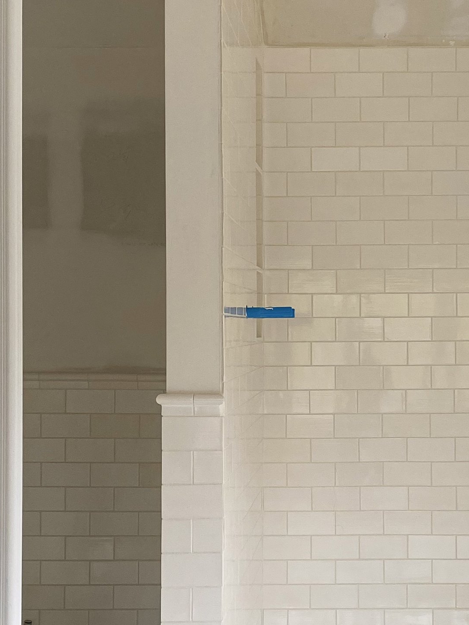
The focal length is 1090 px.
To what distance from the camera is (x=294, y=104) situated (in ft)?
13.6

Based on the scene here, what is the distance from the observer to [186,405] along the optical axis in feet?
9.69

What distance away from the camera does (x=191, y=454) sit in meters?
2.96

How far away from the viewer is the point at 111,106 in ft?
13.6

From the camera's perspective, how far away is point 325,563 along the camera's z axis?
402 centimetres

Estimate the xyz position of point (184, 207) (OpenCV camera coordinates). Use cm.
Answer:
(-13, -28, 299)

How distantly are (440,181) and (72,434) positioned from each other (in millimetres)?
1669

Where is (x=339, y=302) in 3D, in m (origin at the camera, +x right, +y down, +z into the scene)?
(0.39, -0.04, 4.09)

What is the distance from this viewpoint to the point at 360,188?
13.5 ft

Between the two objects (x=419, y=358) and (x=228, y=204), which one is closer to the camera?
(x=228, y=204)

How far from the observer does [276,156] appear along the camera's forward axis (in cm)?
412

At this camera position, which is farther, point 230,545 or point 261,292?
point 261,292

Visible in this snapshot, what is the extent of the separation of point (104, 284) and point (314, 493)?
1.10 metres

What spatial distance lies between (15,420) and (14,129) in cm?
68

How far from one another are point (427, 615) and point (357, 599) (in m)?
0.27

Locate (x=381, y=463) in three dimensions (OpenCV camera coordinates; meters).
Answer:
(0.55, 0.57, 4.04)

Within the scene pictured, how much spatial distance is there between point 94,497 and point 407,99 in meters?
1.89

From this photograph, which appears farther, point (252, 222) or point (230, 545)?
point (252, 222)

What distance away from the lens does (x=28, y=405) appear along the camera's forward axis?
4.18m

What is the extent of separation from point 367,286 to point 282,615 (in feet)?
4.17

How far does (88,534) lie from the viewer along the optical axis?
4.11 m
